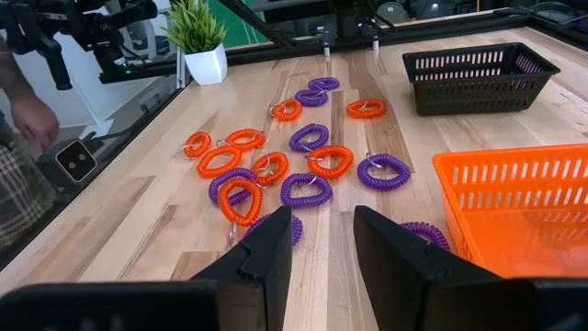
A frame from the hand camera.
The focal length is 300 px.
| hand-frame displacement to the small purple keychain at pixel (299, 231) | 11 millimeters left; 90 millimeters down; 129 millimeters forward |
| forward gripper travel left to the orange keychain at pixel (327, 151) | 239 millimeters |
| the orange basket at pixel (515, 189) offset from gripper (L/R) | 163 millimeters right |
| required lateral move for the purple spring keychain at pixel (378, 160) | Right |
| the purple spring keychain at pixel (378, 160) forward separation from fingertips along the approach axis | 210 millimeters |
